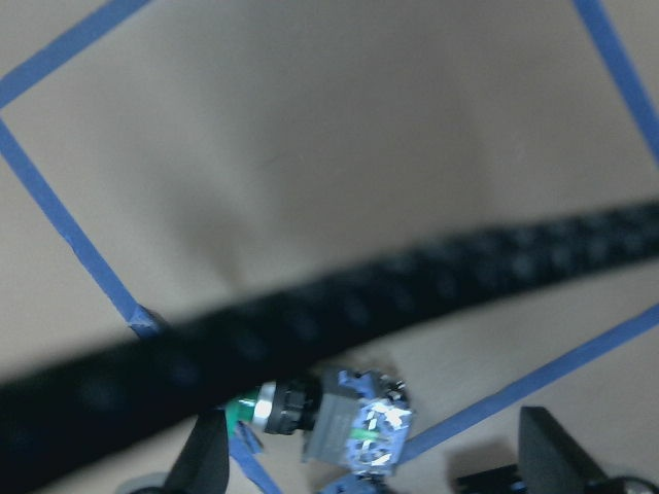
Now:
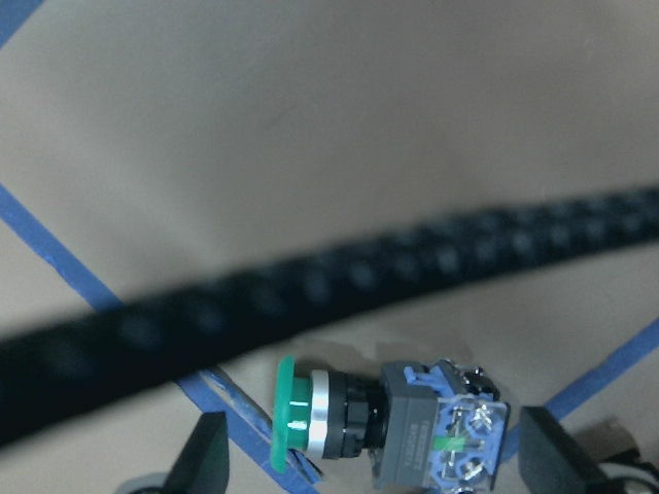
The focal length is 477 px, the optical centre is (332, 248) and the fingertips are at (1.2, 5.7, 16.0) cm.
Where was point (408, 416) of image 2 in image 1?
[334, 409]
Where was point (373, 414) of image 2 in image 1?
[308, 403]
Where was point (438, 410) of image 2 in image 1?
[358, 408]
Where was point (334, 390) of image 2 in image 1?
[280, 380]
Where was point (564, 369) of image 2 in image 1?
[469, 392]
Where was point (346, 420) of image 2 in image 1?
[286, 404]
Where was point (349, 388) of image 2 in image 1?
[293, 380]
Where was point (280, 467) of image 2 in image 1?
[229, 436]
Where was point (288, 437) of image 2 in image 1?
[238, 411]
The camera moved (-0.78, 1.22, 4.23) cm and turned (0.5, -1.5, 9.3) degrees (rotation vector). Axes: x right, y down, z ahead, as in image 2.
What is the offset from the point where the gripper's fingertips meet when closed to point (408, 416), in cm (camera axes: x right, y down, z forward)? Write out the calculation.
Match in image 1: (334, 409)
Lens distortion: small
Without the rotation = (334, 409) rotated by (-0.5, 1.5, -9.3) degrees = (373, 410)
Shift in x = 373 - 408 = -35 px
Pixels from centre = 373 - 332 = 41 px
Depth = (focal length · move right - pixels from centre · move ahead) / shift = (477 · (-0.78) - 41 · 4.23) / (-35) = (-372.06 - 173.43) / (-35) = -545.49 / (-35) = 15.6 cm
Right of the camera = (x - centre x) · depth / focal length = (408 - 332) · 15.6 / 477 = 2.5 cm
Down from the camera = (y - centre y) · depth / focal length = (416 - 248) · 15.6 / 477 = 5.5 cm
From the fingertips = (right, down, depth) - fingertips = (2.5, 5.5, 15.6) - (1.2, 5.7, 16.0) = (1.3, -0.2, -0.4) cm
Would the fingertips close on that exact spot? yes
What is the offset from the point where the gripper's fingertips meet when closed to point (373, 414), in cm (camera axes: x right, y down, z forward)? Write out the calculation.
Match in image 1: (308, 403)
Lens distortion: small
Without the rotation = (308, 403) rotated by (-0.5, 1.5, -9.3) degrees = (346, 408)
Shift in x = 346 - 373 = -27 px
Pixels from centre = 346 - 332 = 14 px
Depth = (focal length · move right - pixels from centre · move ahead) / shift = (477 · (-0.78) - 14 · 4.23) / (-27) = (-372.06 - 59.22) / (-27) = -431.28 / (-27) = 16.0 cm
Right of the camera = (x - centre x) · depth / focal length = (373 - 332) · 16.0 / 477 = 1.4 cm
Down from the camera = (y - centre y) · depth / focal length = (414 - 248) · 16.0 / 477 = 5.6 cm
From the fingertips = (right, down, depth) - fingertips = (1.4, 5.6, 16.0) - (1.2, 5.7, 16.0) = (0.2, -0.1, 0.0) cm
Would the fingertips close on that exact spot? yes
